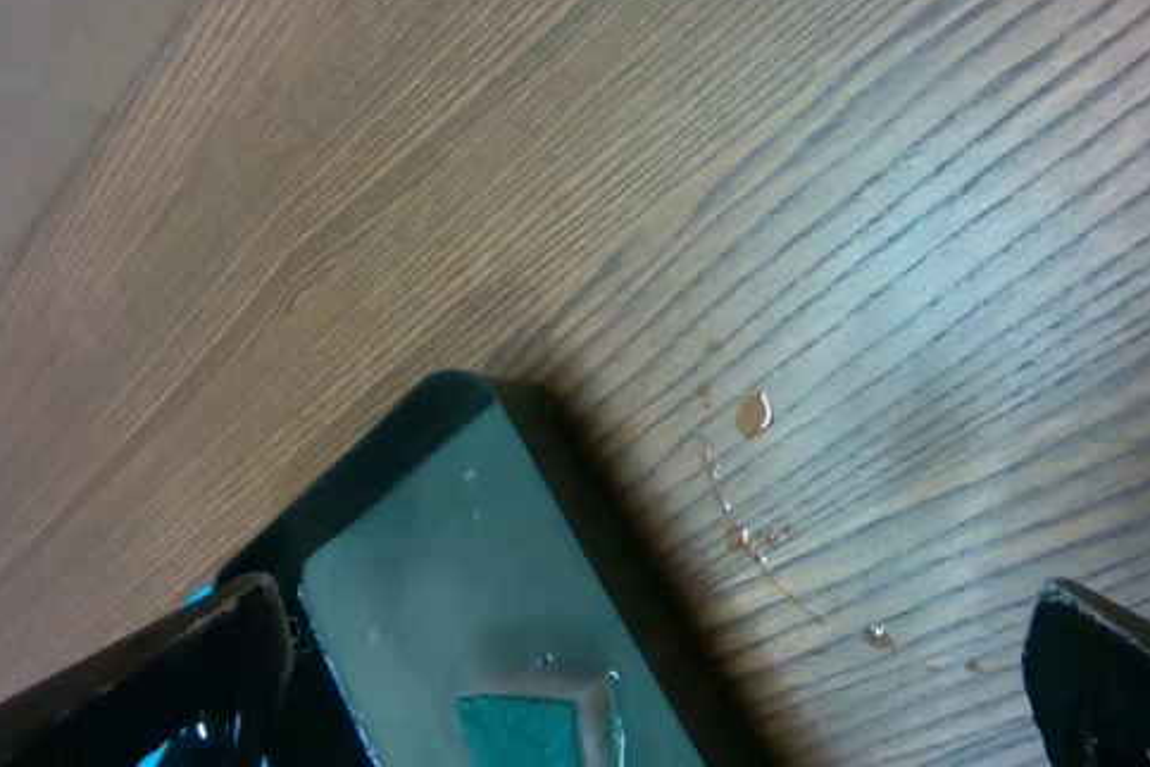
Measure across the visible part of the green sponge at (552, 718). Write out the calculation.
Physical size ~ 5.8 cm
Edges: (458, 718), (617, 718)
Apparent size = 617 - 458 = 159 px
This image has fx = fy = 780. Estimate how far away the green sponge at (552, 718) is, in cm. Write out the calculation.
Distance from the camera = focal length * physical size / apparent size = 780 * 5.8 / 159 = 28.5 cm
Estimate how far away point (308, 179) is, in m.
0.354
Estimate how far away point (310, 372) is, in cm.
35.5
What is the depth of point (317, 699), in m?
0.335
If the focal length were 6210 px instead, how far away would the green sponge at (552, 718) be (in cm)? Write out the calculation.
Distance from the camera = focal length * physical size / apparent size = 6210 * 5.8 / 159 = 226.5 cm
